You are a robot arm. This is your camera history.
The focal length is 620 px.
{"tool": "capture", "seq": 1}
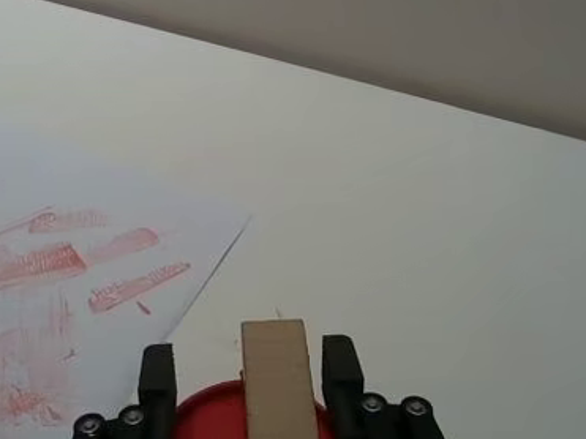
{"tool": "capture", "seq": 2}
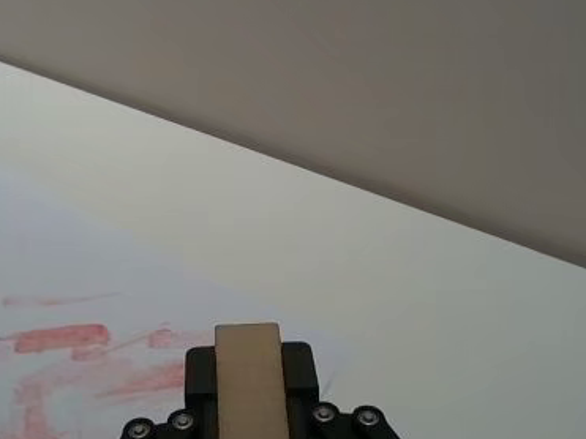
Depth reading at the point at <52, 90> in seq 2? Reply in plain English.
The distance between the camera and the point at <52, 90> in seq 2 comes out to 43.9 cm.

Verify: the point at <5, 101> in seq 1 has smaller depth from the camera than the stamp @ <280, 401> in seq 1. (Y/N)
N

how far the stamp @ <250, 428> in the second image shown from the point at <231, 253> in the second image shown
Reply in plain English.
The straight-line distance between the stamp @ <250, 428> in the second image shown and the point at <231, 253> in the second image shown is 18.8 cm.

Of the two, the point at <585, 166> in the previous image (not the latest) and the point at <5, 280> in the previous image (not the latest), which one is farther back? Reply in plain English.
Between the point at <5, 280> in the previous image (not the latest) and the point at <585, 166> in the previous image (not the latest), the one that lies farther from the camera is the point at <585, 166> in the previous image (not the latest).

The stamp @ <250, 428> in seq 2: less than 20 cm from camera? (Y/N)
Y

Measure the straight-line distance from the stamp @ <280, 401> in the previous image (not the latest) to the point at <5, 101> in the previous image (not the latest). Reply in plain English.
A string stretched from the stamp @ <280, 401> in the previous image (not the latest) to the point at <5, 101> in the previous image (not the latest) would measure 23.3 cm.

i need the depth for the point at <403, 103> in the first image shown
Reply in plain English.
The distance between the camera and the point at <403, 103> in the first image shown comes out to 33.1 cm.

